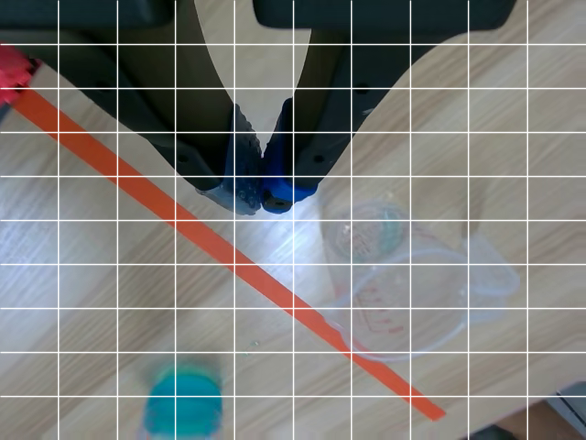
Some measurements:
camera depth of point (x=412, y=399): 42.0 centimeters
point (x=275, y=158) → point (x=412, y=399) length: 41.8 centimeters
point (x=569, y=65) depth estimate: 24.4 centimeters
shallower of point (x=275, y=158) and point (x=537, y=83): point (x=275, y=158)
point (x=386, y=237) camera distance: 22.7 centimeters
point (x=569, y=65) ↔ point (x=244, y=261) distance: 27.9 centimeters
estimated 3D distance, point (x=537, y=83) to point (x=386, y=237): 15.6 centimeters
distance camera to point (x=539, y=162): 27.9 centimeters
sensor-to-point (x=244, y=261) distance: 30.8 centimeters
